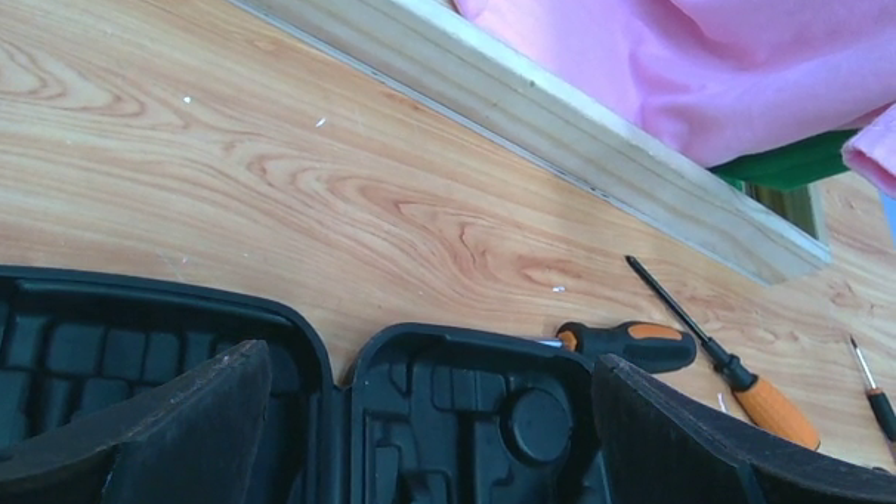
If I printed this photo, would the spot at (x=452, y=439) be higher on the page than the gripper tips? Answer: no
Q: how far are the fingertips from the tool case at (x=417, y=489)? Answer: 10.2 cm
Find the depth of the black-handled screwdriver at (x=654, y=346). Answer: 32.8 cm
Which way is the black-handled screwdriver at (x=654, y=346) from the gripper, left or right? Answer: right
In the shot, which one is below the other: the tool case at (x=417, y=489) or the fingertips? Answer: the tool case at (x=417, y=489)
